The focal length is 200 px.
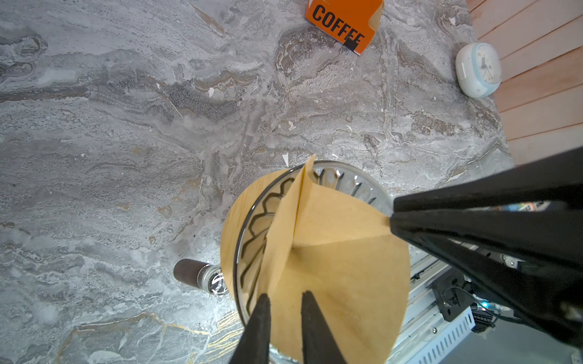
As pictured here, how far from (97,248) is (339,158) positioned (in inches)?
13.02

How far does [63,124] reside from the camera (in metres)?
0.223

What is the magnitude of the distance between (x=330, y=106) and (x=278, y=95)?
8.8 centimetres

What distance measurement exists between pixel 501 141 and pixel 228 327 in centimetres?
66.8

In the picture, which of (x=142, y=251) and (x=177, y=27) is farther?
(x=177, y=27)

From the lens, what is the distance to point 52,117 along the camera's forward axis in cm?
22.1

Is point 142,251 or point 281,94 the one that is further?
point 281,94

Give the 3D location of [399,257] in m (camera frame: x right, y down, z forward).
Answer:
(0.073, 0.042, 0.130)

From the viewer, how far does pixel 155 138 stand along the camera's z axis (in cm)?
25.1

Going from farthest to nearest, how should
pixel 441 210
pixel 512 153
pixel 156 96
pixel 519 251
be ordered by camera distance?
1. pixel 512 153
2. pixel 156 96
3. pixel 441 210
4. pixel 519 251

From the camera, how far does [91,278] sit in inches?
8.67

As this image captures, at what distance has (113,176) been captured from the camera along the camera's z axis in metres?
0.234

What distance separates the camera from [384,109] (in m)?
0.369

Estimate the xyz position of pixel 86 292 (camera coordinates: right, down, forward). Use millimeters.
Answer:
(-213, 105, 218)

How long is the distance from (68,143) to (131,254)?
0.435 ft

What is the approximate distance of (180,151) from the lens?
0.258 meters

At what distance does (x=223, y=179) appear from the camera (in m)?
0.272

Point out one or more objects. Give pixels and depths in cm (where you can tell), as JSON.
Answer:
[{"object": "dripper", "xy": [346, 182]}, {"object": "dark handle", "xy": [189, 270]}, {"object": "orange COFFEE stand", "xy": [344, 22], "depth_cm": 31.6}, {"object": "pale wooden ring", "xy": [233, 214]}]
